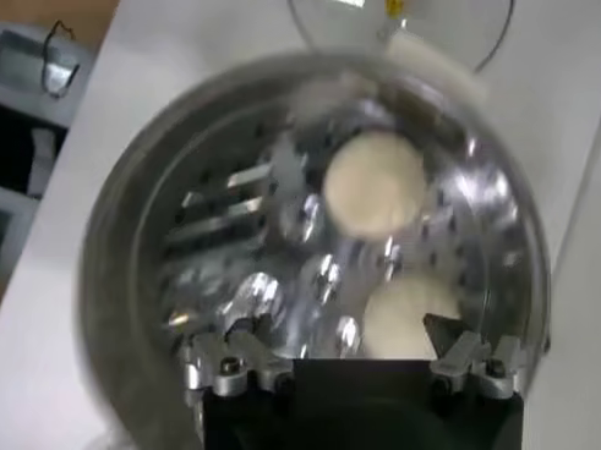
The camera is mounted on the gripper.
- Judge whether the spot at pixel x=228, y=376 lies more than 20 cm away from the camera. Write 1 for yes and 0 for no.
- 0
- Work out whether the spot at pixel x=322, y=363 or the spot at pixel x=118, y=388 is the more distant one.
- the spot at pixel x=118, y=388
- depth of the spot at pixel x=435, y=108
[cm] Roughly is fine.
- about 26 cm
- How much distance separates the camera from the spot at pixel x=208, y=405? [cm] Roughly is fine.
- about 14 cm
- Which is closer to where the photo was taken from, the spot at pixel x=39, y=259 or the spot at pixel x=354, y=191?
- the spot at pixel x=354, y=191
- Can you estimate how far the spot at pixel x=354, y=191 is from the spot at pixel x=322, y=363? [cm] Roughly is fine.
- about 15 cm
